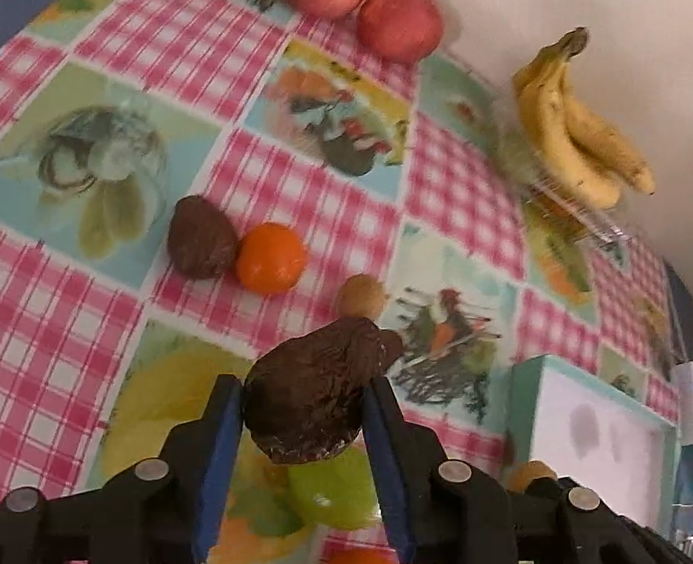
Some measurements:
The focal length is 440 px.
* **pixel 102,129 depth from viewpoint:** 8 in
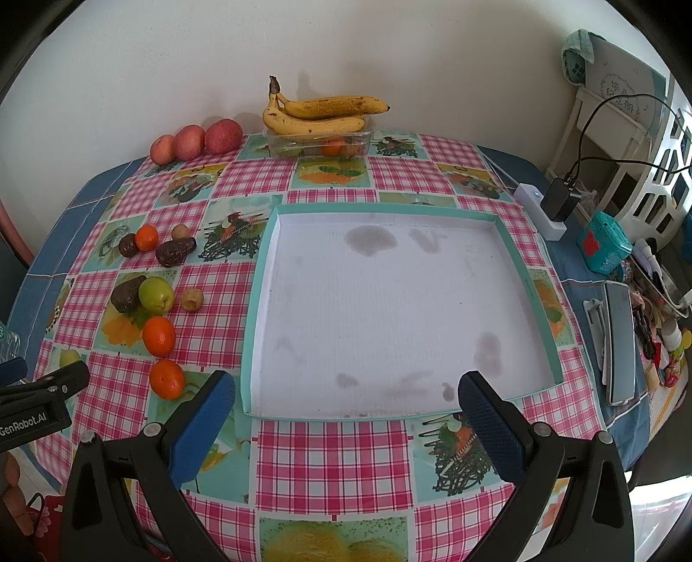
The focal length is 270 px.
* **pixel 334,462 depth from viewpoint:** 7 in
